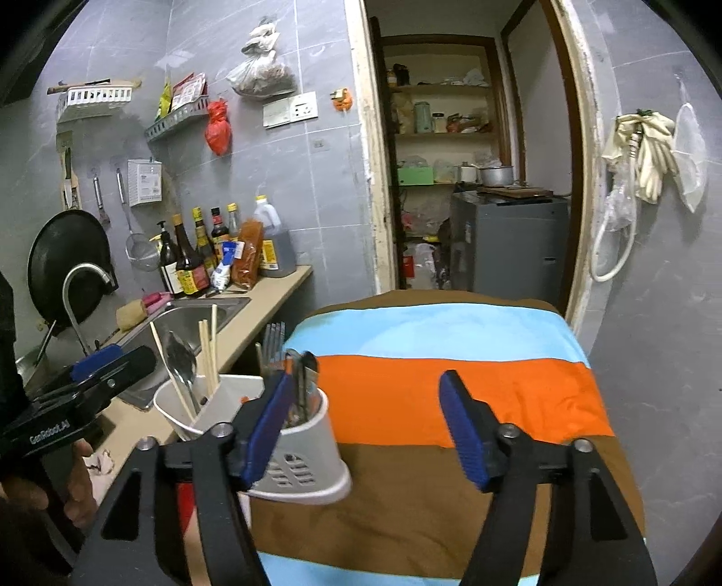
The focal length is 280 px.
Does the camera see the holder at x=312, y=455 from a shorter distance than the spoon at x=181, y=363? yes
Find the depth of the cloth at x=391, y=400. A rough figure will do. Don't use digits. thirty-five centimetres
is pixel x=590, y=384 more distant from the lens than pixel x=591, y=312 no
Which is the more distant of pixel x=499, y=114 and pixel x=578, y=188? pixel x=499, y=114
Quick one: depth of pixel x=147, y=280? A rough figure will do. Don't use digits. seventy-four centimetres
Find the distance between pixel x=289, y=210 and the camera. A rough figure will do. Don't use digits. eighty-one centimetres
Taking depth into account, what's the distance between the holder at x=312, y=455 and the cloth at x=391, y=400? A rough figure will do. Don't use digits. seventeen centimetres
